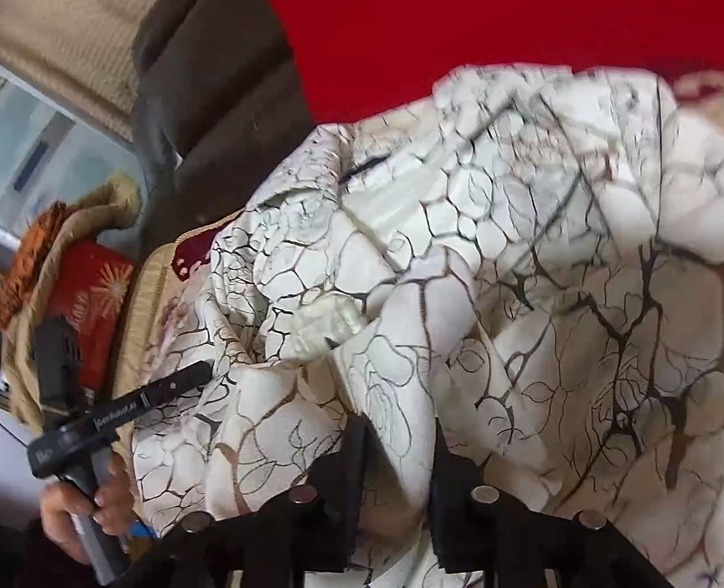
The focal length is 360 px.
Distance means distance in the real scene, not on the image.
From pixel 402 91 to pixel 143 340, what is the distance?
0.65 metres

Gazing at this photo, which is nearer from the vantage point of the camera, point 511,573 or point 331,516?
point 511,573

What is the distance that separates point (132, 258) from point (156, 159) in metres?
0.25

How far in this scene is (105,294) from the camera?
0.61 metres

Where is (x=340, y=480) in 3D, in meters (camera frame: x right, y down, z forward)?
(-0.007, 0.050, 0.088)

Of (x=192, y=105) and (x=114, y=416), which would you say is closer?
(x=114, y=416)

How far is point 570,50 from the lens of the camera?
8.54 inches

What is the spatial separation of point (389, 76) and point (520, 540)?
0.38m

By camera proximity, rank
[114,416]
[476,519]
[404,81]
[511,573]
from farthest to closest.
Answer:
[404,81] > [114,416] > [476,519] > [511,573]

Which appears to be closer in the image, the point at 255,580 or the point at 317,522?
the point at 255,580

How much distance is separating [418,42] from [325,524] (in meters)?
0.38

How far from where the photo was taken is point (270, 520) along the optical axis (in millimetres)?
70

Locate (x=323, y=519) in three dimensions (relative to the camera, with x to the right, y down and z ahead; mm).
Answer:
(-10, 54, 74)

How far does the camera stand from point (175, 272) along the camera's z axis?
2.063 ft

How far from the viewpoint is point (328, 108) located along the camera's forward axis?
37.0 centimetres

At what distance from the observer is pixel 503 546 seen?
0.06 meters

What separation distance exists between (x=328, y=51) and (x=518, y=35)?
203mm

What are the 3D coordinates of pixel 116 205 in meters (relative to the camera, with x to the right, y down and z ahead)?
(-0.576, -0.219, 0.677)

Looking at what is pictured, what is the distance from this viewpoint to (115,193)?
686 mm

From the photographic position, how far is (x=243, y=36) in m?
0.41

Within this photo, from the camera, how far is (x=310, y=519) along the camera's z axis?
7.3 cm

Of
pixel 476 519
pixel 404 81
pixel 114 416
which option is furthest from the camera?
pixel 404 81

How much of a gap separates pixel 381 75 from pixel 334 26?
0.287 ft
